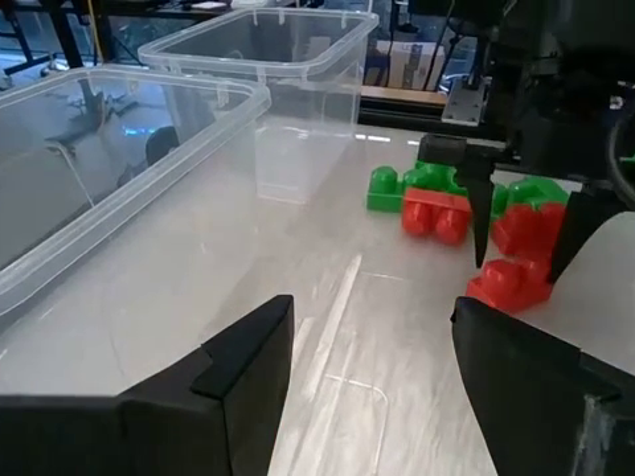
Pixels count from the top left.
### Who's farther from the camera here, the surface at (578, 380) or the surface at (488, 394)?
the surface at (488, 394)

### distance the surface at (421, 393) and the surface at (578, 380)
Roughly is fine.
9 inches

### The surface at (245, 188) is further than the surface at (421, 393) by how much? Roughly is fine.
2 inches

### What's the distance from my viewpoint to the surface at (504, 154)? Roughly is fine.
12 inches

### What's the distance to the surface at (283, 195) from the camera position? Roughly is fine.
18 inches

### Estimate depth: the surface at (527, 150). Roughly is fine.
10 inches

